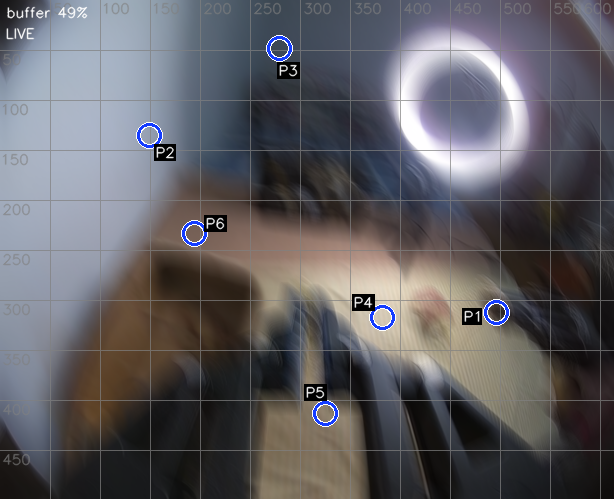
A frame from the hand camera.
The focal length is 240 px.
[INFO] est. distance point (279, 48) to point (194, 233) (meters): 1.276
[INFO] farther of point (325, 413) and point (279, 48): point (279, 48)
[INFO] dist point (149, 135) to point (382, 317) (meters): 0.548
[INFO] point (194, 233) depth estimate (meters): 0.422
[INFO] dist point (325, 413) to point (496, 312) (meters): 0.225
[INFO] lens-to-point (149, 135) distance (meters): 0.352
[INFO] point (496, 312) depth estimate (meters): 0.165
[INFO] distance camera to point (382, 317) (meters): 0.363
